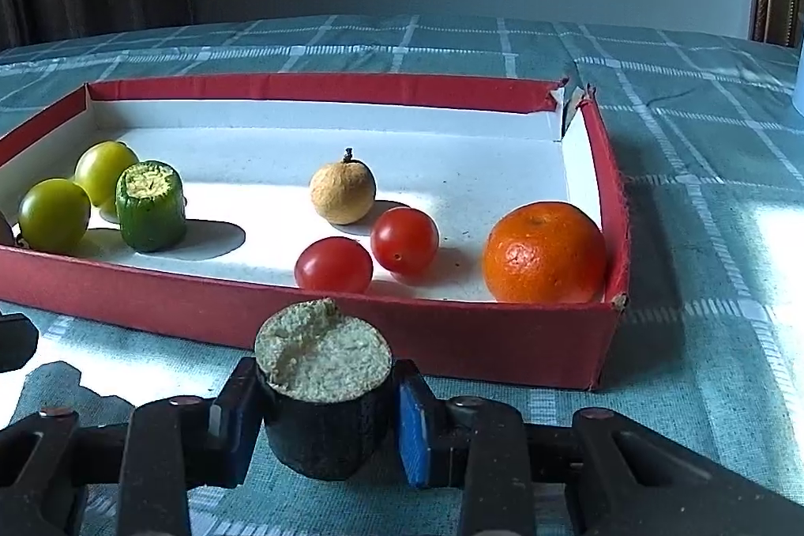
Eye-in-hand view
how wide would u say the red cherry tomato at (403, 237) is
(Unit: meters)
0.026 m.
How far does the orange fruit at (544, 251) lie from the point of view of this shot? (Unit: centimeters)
18.1 cm.
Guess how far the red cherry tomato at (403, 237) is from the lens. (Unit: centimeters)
21.9 cm.
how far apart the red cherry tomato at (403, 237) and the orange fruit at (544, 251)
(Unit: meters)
0.056 m.
